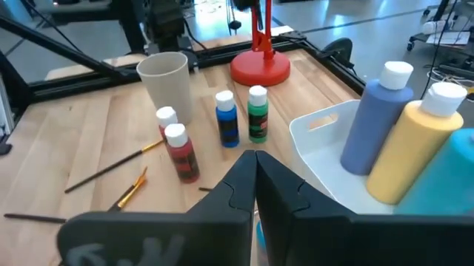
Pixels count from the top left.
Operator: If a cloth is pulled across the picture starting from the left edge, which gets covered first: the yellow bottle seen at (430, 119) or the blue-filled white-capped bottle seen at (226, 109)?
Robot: The blue-filled white-capped bottle
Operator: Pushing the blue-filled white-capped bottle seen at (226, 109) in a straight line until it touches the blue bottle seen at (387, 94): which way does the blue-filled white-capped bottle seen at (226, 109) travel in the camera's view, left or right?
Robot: Right
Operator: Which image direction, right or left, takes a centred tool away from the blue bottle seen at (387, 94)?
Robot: Left
